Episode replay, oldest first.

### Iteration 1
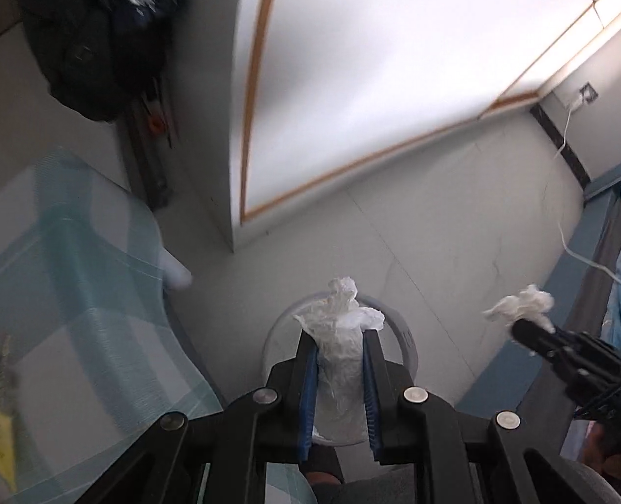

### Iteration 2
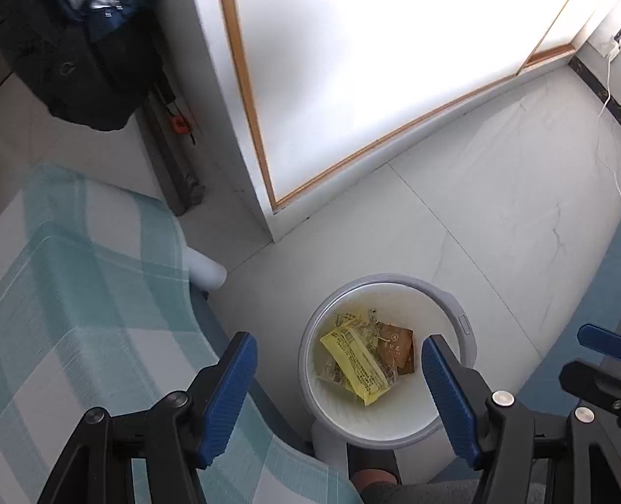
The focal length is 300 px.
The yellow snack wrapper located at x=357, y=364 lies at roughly 44.2 centimeters from the camera.
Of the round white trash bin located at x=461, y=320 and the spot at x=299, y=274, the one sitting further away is the spot at x=299, y=274.
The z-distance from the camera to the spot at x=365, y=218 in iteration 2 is 59.0 centimeters.
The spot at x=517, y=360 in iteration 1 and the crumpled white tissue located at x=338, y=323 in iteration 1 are 63.5 centimeters apart.
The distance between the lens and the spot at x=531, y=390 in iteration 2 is 41.4 centimeters.
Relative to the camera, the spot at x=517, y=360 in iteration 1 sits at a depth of 51.7 centimeters.
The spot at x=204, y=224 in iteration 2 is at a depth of 61.2 centimeters.
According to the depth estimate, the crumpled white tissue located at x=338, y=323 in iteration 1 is 10.6 centimeters from the camera.
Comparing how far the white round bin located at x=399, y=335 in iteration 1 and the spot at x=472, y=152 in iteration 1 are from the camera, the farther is the spot at x=472, y=152 in iteration 1.
